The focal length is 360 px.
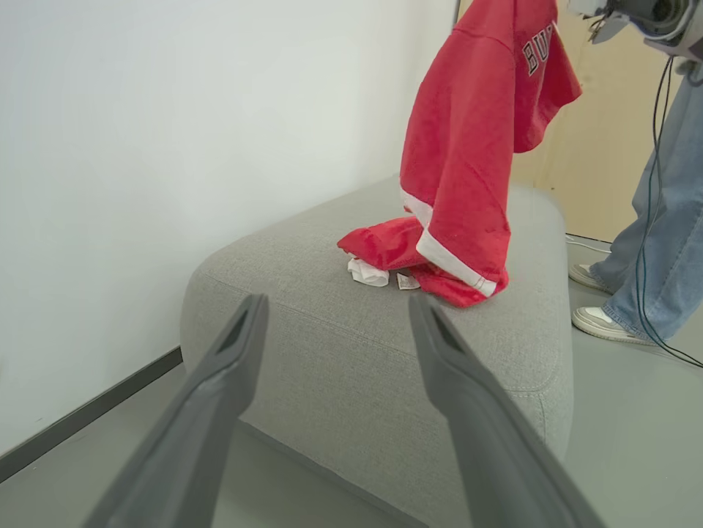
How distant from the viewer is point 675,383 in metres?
0.90

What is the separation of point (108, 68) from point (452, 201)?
58.5cm

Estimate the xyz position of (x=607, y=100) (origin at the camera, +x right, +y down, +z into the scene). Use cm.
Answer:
(122.2, -78.3, 169.3)

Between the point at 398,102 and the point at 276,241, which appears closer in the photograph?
the point at 276,241

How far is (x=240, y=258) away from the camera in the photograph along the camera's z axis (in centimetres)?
57.3

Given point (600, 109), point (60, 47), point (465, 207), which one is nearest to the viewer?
point (465, 207)

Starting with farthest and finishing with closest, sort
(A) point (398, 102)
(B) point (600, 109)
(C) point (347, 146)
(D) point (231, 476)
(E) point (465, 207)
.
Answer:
(B) point (600, 109), (A) point (398, 102), (C) point (347, 146), (D) point (231, 476), (E) point (465, 207)

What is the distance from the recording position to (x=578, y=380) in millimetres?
890

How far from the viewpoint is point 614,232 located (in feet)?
5.93

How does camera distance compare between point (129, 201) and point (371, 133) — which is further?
point (371, 133)

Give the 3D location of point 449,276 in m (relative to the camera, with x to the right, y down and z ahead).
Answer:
(0.132, 0.017, 0.478)

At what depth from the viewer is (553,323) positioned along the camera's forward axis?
48.2 cm

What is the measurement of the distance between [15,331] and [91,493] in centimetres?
29.5

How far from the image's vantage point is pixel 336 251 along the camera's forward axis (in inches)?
22.89

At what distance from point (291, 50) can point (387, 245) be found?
25.93 inches

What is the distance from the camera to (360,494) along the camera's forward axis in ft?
1.80

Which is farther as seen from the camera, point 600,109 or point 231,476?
point 600,109

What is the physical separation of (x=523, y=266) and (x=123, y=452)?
31.42 inches

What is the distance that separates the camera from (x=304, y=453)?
1.752 feet

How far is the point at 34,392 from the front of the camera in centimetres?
58.0

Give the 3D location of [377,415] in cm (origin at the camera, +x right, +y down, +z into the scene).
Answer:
(3.3, 18.7, 42.8)

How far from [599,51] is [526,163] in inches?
22.46

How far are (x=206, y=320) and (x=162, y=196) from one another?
0.31 m
